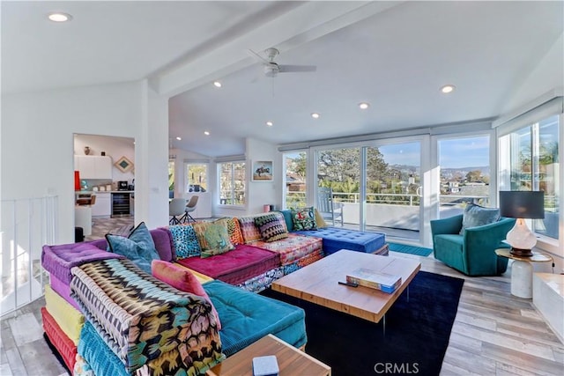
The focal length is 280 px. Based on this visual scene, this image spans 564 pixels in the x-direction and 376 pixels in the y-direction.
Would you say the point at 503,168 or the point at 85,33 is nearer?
the point at 85,33

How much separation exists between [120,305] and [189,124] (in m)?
6.01

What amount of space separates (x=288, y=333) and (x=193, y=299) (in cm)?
71

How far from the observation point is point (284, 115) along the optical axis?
5332mm

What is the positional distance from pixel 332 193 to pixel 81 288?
219 inches

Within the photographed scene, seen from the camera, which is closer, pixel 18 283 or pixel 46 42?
pixel 46 42

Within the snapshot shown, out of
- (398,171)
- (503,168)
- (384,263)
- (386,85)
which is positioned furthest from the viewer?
(398,171)

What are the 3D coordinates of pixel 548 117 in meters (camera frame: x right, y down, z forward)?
(3.26, -0.86, 3.37)

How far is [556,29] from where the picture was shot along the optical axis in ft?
8.13

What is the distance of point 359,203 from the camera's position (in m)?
6.00

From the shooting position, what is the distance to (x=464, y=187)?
16.1ft

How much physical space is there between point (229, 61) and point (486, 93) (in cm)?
344

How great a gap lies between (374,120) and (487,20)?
2.60 meters

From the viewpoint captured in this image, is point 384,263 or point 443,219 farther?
point 443,219

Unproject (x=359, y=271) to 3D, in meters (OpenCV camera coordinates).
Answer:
(0.71, 0.76, 2.49)

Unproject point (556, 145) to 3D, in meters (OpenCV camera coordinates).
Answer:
(3.30, -0.51, 3.31)

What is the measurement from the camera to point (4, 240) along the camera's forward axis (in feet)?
12.7

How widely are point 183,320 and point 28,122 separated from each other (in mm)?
4468

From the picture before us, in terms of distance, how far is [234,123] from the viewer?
6055 mm

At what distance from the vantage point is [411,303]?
9.25 ft

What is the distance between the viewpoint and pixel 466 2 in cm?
229

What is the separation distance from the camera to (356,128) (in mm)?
5531

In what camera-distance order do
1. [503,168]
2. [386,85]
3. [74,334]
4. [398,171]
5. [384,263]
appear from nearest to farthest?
[74,334], [384,263], [386,85], [503,168], [398,171]
